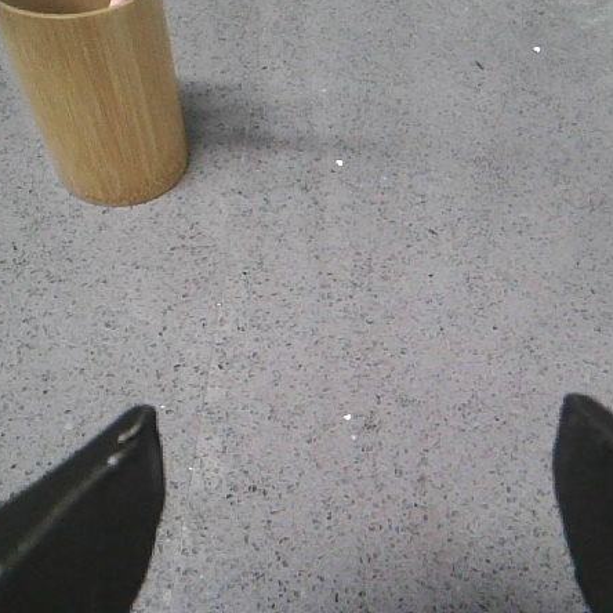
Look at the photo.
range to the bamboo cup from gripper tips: 27.9 cm
